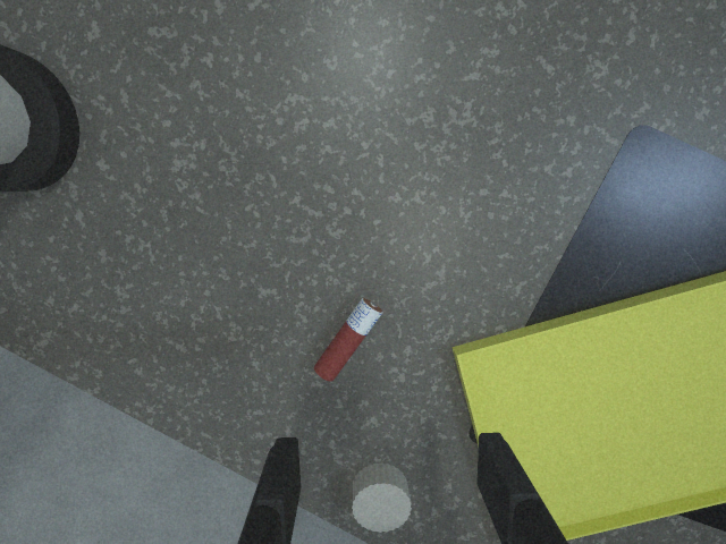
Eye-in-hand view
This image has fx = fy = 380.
[request] Measure the straight-line distance from the battery at column 347, row 339 to the cap at column 380, row 498. No need to be exact.
[reply] Just about 13 cm.
[request] What is the depth value of the tray at column 657, row 397? No need to be exact.
[reply] Around 30 cm.
[request] What's the camera's distance to the spot at column 40, row 353? No need to be exact.
[reply] The camera is 29 cm from the spot at column 40, row 353.
